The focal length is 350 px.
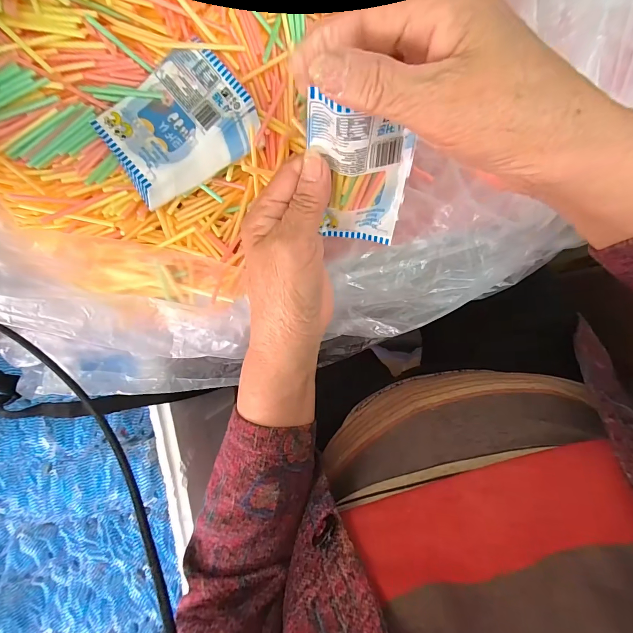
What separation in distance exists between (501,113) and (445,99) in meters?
0.022

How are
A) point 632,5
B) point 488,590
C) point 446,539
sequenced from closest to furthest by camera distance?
point 488,590 < point 446,539 < point 632,5

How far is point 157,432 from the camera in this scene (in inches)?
17.70

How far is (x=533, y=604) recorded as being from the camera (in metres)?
0.152

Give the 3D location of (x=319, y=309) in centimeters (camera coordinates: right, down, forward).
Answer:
(0.2, -0.4, 22.8)

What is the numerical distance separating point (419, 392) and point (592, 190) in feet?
0.676

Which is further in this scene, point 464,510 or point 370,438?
point 370,438

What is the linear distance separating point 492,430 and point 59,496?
543 mm

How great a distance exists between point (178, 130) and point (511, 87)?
22.5 centimetres

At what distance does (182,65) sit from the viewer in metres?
0.257

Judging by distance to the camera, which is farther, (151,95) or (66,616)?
(66,616)

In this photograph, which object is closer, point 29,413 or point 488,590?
point 488,590

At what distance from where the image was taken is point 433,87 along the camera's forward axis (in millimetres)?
142

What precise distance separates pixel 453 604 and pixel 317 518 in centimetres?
9.3

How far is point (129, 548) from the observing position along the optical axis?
46.2cm

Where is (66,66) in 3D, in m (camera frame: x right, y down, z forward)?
(-0.181, -0.181, 0.252)

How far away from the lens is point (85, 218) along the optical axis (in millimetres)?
272

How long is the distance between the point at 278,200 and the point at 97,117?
0.543 feet

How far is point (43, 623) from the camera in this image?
0.488m

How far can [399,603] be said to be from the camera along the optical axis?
0.167 meters

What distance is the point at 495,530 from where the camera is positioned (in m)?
0.184

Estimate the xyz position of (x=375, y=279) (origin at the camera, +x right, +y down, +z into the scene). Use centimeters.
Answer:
(4.6, -2.9, 27.7)

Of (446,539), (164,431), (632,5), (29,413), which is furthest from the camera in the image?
(164,431)
